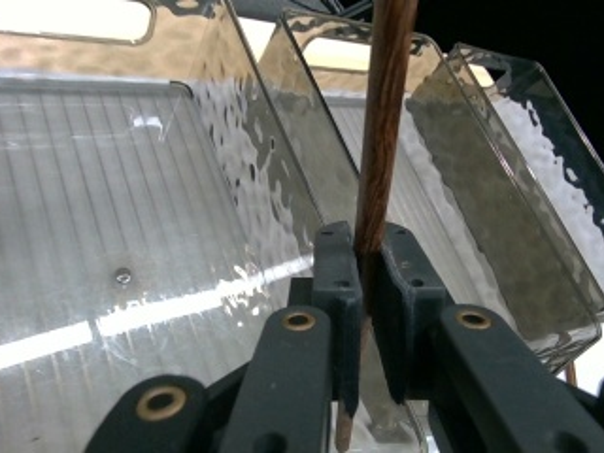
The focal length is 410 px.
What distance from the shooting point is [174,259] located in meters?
0.230

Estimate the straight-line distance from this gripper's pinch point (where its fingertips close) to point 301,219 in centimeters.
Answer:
9.5

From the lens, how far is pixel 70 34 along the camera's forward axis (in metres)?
0.228

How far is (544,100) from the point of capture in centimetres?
43.4

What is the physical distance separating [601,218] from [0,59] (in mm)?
504

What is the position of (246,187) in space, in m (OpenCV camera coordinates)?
(-0.032, -0.023, 0.245)

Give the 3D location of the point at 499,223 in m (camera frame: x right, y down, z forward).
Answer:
(0.156, -0.002, 0.315)

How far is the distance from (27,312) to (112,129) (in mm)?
113

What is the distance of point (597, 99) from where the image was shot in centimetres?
77.3

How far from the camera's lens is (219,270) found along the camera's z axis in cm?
23.8

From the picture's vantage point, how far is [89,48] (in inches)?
9.40

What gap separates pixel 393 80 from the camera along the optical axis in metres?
0.071

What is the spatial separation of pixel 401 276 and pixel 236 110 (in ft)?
0.605

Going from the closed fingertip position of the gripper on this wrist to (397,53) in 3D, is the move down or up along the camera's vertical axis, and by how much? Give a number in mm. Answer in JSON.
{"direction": "up", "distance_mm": 37}

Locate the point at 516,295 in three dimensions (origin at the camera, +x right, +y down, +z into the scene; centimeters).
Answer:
(16.6, 5.4, 30.8)

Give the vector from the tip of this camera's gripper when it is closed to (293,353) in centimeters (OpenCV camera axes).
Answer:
(-1.8, 1.2, -4.8)

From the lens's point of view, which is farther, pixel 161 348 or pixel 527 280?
pixel 527 280

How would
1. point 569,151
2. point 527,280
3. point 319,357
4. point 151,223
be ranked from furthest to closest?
point 569,151, point 527,280, point 151,223, point 319,357

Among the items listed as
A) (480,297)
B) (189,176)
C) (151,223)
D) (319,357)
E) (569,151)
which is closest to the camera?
(319,357)

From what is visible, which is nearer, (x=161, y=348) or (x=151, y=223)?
(x=161, y=348)

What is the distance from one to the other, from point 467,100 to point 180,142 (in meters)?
0.227

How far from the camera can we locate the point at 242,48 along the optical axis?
0.226 metres

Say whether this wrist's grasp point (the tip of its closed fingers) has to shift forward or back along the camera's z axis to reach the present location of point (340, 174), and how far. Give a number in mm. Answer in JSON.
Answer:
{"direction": "forward", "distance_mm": 113}

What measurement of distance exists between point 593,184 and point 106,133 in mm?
442

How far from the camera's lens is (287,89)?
0.253m

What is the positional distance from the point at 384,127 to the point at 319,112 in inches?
6.38

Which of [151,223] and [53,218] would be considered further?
[151,223]
